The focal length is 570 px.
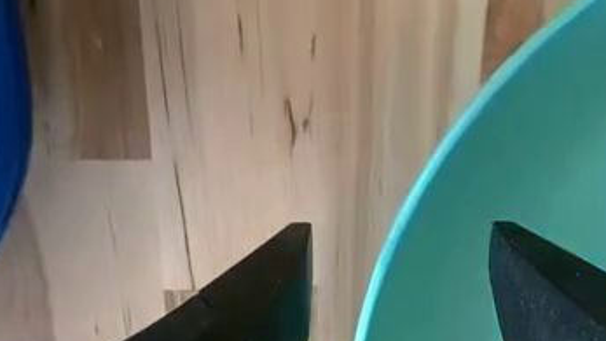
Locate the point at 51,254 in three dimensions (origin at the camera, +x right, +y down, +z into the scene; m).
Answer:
(-0.069, 0.023, 0.165)

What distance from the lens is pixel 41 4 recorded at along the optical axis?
0.14 metres

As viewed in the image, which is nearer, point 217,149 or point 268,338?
point 268,338

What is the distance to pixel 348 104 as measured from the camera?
153 millimetres

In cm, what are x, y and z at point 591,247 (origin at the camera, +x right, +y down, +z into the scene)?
(8.9, 2.4, 16.6)

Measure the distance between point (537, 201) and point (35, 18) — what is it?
0.463 ft

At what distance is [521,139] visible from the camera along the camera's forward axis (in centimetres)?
14.6

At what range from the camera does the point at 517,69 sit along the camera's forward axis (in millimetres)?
133

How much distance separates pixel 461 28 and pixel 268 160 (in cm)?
6.3

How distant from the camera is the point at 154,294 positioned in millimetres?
171

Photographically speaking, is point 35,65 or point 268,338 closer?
point 268,338

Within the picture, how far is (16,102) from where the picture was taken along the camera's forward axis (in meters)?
0.13

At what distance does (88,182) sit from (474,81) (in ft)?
0.36

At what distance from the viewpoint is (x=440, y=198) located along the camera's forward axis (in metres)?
0.14

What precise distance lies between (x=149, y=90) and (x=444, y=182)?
0.262ft

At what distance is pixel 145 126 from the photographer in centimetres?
15.3

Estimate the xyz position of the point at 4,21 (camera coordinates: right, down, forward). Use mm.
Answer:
(-63, -32, 124)

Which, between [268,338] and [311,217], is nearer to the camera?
[268,338]

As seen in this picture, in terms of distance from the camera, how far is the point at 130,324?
174 mm

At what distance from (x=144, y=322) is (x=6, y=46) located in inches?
3.44
